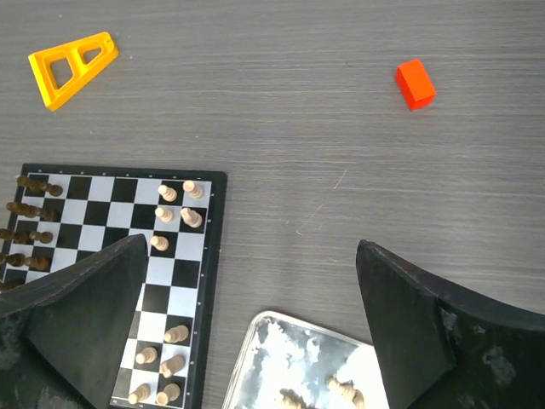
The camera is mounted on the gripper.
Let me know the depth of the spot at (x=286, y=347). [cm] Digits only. 40.4
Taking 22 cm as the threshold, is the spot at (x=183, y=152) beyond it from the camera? yes
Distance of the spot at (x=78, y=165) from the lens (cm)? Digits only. 47.2
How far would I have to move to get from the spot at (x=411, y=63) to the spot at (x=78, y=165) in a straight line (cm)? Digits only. 43.6
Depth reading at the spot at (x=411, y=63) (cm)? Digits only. 43.9
